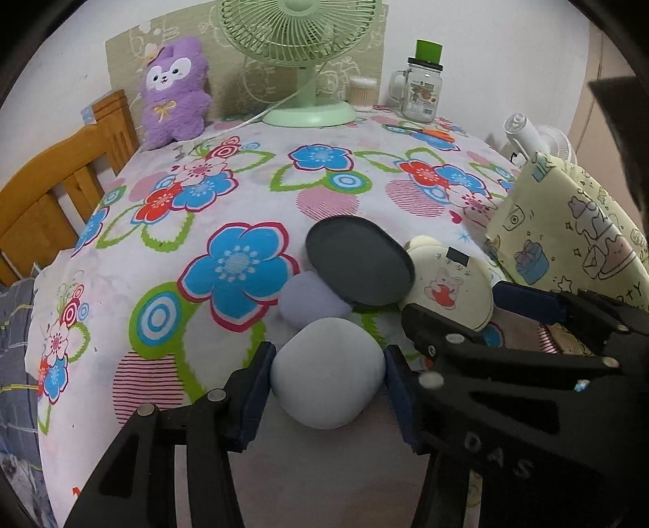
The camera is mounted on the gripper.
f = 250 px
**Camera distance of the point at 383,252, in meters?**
0.157

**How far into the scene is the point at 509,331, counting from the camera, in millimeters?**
138

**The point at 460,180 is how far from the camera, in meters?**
0.258

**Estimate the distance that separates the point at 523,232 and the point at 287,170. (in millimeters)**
228

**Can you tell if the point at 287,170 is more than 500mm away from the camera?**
no

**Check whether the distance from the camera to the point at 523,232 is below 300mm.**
yes

